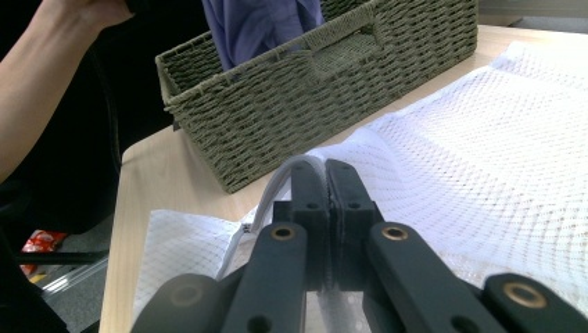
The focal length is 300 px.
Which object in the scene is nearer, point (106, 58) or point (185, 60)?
point (185, 60)

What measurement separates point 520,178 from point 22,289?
2.007ft

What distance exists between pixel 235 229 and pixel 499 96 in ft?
0.992

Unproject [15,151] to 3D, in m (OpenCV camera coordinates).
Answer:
(-0.333, -0.018, 0.359)

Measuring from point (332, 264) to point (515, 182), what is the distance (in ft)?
0.711

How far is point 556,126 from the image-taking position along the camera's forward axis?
0.258m

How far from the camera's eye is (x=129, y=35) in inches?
38.82

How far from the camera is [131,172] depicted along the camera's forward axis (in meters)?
0.470

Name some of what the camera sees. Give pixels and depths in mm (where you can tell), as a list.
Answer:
- basket (291, 111): 329 mm
- mesh bag (486, 160)

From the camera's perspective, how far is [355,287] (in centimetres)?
8.3

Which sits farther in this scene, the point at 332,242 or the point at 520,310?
the point at 332,242

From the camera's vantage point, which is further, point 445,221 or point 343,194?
point 445,221

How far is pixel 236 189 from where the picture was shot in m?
0.340

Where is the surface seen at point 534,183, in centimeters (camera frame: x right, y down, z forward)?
(18.1, 1.3, 22.4)

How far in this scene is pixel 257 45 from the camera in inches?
13.26

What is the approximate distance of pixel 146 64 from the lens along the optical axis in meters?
1.046

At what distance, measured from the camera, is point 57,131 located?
106.2cm

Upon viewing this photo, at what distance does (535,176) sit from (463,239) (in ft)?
0.261
